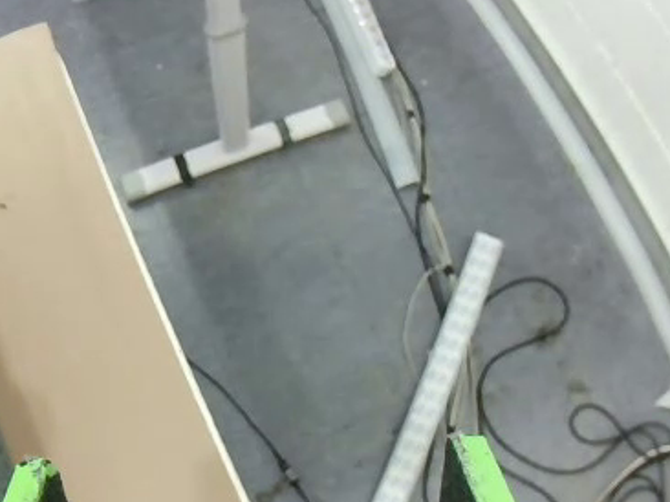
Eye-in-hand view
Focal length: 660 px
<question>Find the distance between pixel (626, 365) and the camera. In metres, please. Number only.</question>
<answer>1.34</answer>
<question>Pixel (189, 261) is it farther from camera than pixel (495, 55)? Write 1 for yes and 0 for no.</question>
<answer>0</answer>
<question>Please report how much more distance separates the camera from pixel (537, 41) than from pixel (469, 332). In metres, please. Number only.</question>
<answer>0.22</answer>
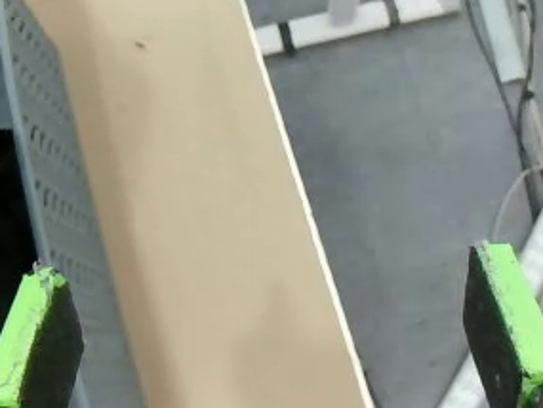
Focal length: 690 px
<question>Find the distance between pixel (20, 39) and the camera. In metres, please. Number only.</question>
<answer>0.34</answer>
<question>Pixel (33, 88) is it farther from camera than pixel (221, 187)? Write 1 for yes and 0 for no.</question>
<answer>0</answer>
